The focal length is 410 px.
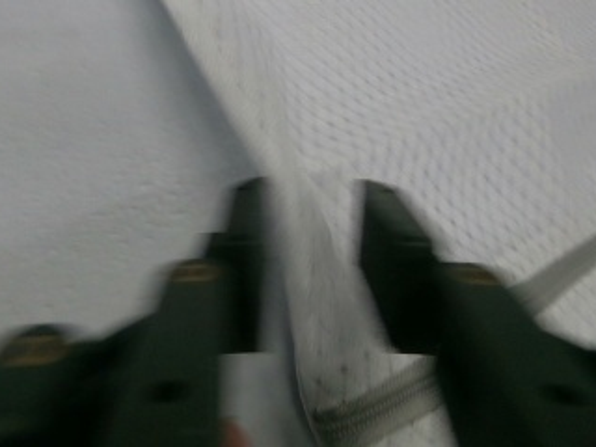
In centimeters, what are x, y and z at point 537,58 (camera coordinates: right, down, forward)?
(11.7, -8.1, 20.0)

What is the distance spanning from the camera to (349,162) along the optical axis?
12.9 centimetres

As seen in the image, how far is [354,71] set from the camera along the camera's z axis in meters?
0.148

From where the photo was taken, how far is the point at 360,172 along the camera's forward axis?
0.427 ft

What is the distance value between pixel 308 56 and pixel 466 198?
77 mm

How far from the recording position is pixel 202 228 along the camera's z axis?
105 mm

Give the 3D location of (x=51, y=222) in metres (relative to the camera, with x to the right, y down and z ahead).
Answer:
(-0.064, 0.000, 0.102)

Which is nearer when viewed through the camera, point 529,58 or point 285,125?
point 285,125

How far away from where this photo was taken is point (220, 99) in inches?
4.60

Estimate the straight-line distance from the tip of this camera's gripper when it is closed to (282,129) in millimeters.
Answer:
29

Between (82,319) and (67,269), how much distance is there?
14 millimetres

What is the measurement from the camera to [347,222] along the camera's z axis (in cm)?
11.8

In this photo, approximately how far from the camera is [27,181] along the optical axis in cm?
10.3

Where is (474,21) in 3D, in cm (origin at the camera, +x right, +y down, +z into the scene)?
(8.4, -9.7, 19.5)

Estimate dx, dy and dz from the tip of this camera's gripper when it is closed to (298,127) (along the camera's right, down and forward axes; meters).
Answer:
(-0.001, -0.025, 0.018)

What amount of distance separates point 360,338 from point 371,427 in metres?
0.022

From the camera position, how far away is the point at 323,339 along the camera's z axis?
10.2cm

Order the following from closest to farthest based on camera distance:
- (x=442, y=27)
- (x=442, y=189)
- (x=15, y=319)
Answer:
(x=15, y=319) → (x=442, y=189) → (x=442, y=27)

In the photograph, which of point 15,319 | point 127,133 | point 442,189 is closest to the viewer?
point 15,319

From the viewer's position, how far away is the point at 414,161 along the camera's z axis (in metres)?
0.145

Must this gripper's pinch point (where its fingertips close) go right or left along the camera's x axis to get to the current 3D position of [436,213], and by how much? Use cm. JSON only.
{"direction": "right", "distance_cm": 4.7}

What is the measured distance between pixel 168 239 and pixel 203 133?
1.21 inches

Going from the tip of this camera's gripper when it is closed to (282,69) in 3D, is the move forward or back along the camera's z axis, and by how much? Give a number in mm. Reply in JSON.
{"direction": "forward", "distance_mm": 24}

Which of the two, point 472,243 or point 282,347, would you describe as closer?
point 282,347

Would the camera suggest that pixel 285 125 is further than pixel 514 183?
No

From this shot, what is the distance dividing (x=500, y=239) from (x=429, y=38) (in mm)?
93

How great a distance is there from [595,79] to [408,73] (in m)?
0.119
